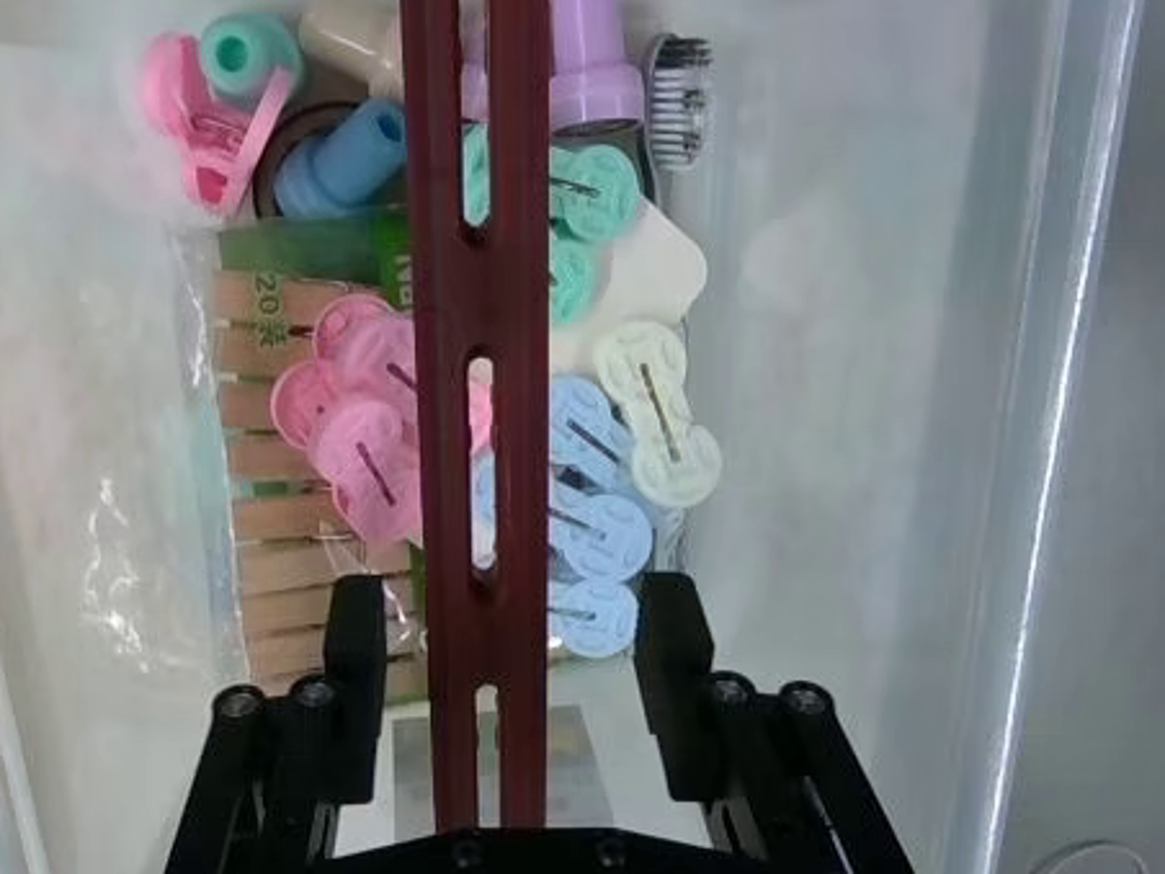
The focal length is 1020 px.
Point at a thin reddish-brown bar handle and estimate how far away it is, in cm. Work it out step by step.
Pixel: (480, 277)
Opposite edges: (418, 359), (547, 357)
Span in the image = √((547 − 418)² + (359 − 357)²) = 129 px
Physical span ≈ 1.9 cm
Distance from the camera = focal length × physical span ÷ span in the image = 1020 × 1.9 ÷ 129 = 15.0 cm
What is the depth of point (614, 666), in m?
0.330
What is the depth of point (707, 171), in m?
0.285
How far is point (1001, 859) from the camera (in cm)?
112.6
